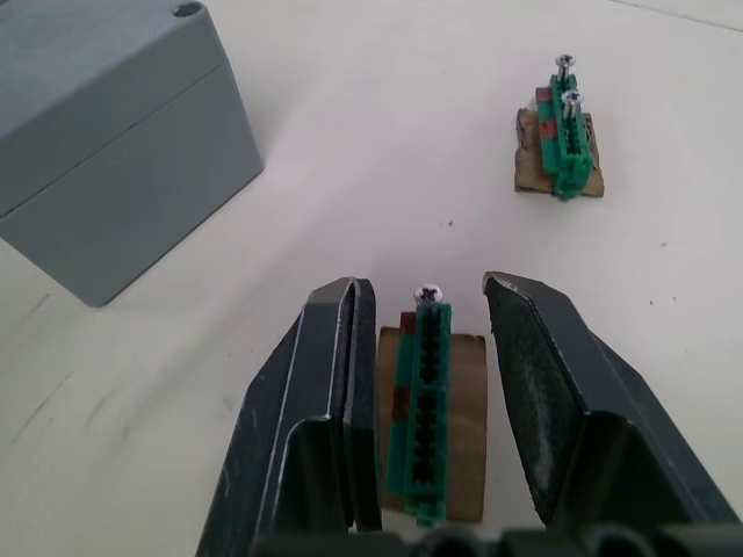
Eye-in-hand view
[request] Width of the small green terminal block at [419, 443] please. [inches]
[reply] 0.5 inches
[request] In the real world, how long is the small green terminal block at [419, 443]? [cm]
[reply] 4.2 centimeters
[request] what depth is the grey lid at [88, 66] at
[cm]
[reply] 10.4 centimeters
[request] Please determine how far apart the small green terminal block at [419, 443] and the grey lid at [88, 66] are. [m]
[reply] 0.111 meters
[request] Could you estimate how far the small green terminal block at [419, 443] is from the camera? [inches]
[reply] 3.5 inches
